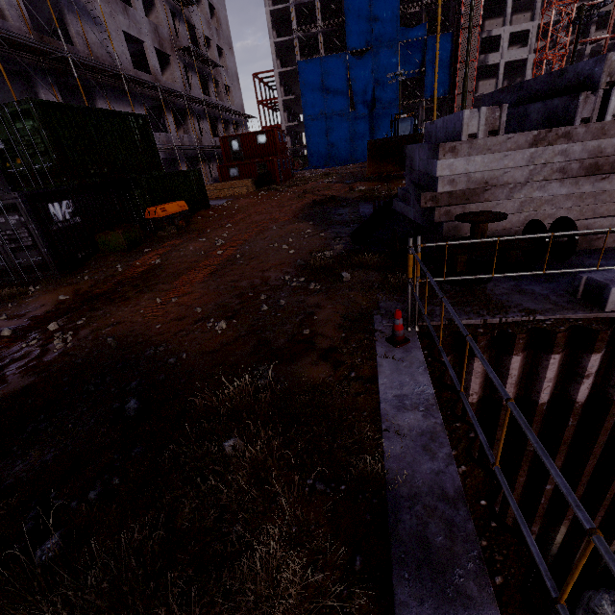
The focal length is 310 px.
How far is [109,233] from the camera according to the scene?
1138cm

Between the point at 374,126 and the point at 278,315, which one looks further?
the point at 374,126

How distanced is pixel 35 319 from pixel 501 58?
67598 mm

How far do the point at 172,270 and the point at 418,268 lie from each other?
731 centimetres

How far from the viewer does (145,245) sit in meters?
12.4

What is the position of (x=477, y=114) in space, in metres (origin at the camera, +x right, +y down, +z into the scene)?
(3.15, -3.57, 5.70)

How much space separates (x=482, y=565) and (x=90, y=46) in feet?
91.2

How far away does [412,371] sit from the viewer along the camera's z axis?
3.79 m

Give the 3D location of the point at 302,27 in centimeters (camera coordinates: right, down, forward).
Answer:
(-90, -4768, 5234)

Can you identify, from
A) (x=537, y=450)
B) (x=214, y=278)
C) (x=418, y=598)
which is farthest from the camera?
(x=214, y=278)

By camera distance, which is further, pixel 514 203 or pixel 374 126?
pixel 374 126

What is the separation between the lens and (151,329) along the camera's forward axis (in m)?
5.82

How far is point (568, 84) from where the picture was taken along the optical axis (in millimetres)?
5949

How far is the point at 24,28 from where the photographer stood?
1465 cm

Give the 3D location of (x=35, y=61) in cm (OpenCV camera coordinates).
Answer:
(-1334, -1202, 1505)

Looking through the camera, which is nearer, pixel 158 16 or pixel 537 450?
pixel 537 450

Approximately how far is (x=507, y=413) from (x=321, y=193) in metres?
21.1

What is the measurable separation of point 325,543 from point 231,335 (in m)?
3.49

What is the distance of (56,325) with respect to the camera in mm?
6414

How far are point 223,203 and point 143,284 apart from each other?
15.3 meters

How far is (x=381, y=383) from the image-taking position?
366 cm

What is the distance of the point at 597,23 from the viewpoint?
4812 centimetres

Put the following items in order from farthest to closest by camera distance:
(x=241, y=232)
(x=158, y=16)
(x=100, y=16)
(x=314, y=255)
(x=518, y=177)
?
(x=158, y=16) → (x=100, y=16) → (x=241, y=232) → (x=314, y=255) → (x=518, y=177)
